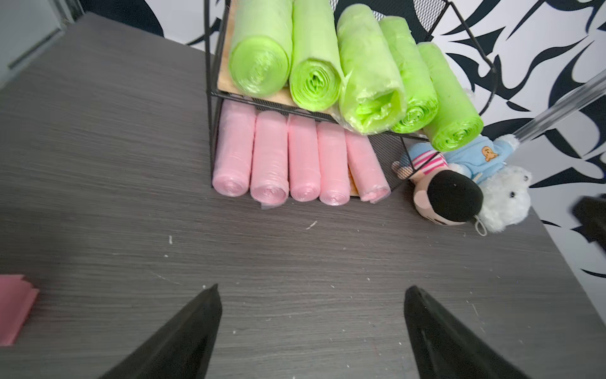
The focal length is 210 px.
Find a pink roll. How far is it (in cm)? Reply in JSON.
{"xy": [335, 188], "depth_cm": 31.1}
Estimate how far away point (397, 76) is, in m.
0.176
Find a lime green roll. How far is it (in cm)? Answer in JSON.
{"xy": [421, 98], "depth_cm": 20.1}
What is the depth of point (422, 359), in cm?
7.8
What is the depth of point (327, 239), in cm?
32.8
